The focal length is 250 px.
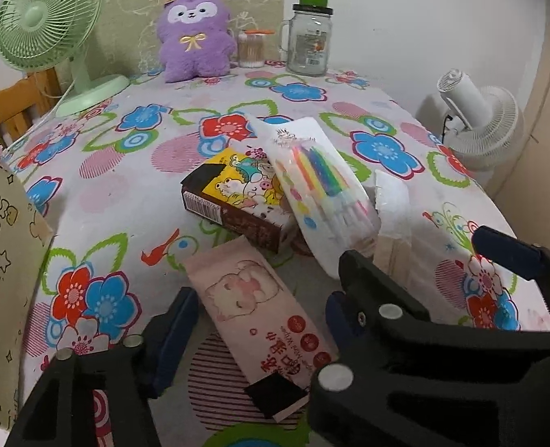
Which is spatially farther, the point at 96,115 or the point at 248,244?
the point at 96,115

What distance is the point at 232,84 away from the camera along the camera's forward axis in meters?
0.342

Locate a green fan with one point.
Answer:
(50, 26)

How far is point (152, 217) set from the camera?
0.156 meters

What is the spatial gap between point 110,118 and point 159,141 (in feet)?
0.460

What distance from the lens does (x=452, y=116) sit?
49.5 centimetres

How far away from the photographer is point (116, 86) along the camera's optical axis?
1.145ft

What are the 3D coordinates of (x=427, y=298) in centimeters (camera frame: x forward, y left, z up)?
(12.8, -9.4, -4.5)

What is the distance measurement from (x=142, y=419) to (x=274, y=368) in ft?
0.223

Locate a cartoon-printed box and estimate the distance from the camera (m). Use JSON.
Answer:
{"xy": [237, 201], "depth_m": 0.138}

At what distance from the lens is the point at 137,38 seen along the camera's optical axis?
14.81 inches

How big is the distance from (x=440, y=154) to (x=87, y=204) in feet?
1.222

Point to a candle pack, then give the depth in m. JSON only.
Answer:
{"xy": [319, 188], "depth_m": 0.139}

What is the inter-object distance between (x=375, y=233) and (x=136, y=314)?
0.456 ft

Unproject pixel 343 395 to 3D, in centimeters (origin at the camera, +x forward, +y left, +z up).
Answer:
(4.3, -1.5, -3.6)

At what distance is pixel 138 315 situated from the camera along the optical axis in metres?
0.111

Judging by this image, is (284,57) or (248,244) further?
(284,57)

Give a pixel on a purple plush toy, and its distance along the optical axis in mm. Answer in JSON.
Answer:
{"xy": [195, 42], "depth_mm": 326}

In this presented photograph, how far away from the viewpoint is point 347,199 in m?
0.140

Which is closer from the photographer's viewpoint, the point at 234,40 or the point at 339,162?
the point at 339,162

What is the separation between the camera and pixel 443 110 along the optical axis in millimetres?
624
